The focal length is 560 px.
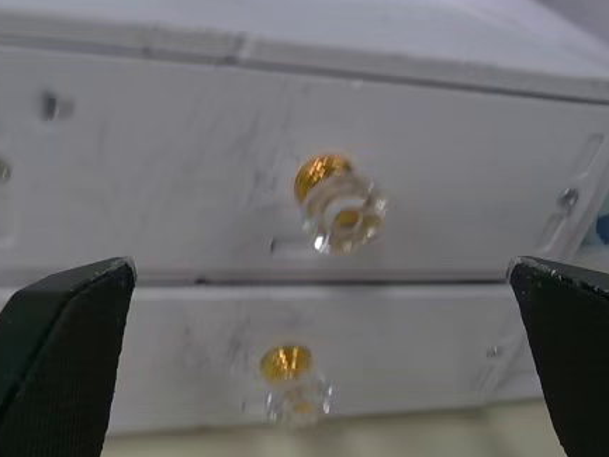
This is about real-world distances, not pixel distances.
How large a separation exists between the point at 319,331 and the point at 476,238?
0.05m

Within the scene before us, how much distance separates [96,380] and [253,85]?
6.1 cm

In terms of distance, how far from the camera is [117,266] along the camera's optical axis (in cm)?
9.2

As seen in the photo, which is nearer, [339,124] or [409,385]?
[339,124]

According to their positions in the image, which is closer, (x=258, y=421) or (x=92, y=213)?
(x=92, y=213)

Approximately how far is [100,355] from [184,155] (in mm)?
45

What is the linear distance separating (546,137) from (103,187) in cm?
10.0

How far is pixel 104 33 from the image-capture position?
0.314ft

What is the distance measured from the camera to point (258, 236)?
12.4cm

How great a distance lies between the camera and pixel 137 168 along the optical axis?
4.29 inches

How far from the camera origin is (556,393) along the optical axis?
8.7 cm

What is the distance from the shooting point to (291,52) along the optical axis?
0.350ft

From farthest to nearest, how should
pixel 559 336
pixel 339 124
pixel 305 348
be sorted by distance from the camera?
1. pixel 305 348
2. pixel 339 124
3. pixel 559 336

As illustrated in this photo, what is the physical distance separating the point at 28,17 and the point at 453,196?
0.10 m

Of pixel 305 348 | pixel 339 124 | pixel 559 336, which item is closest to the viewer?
pixel 559 336

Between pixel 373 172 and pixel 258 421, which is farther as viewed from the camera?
pixel 258 421

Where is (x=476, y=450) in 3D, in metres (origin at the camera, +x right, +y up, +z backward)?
(0.055, -0.071, -0.179)

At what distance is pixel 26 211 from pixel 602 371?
104mm

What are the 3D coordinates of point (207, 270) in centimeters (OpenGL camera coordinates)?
(-2.3, -1.0, -12.6)

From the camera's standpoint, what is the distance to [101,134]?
0.340 feet

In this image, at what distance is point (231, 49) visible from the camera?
0.10 m

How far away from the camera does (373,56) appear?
11.2cm

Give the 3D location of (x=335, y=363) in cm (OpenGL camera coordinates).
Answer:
(0.8, -3.7, -15.5)
